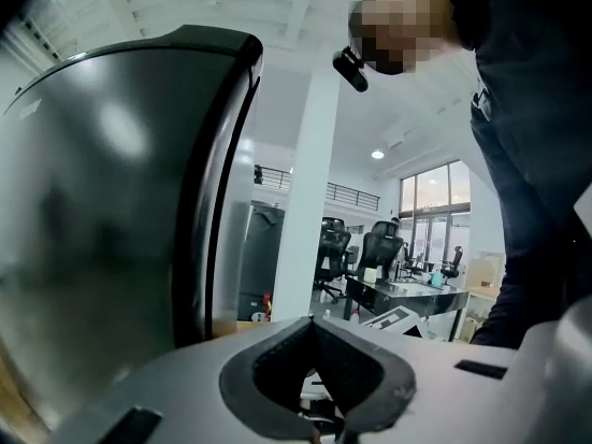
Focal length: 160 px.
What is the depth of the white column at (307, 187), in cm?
99.2
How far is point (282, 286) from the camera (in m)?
1.045
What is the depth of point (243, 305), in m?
1.287
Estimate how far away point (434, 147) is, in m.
4.423
